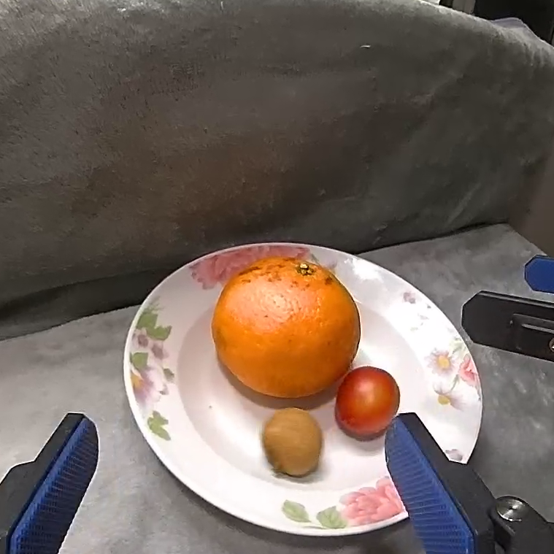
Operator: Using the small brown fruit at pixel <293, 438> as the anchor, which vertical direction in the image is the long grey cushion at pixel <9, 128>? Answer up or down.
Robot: up
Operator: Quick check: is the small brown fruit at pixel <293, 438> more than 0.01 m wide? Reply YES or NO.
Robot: YES
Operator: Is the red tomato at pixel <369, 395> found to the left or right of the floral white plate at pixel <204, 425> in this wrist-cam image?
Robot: right
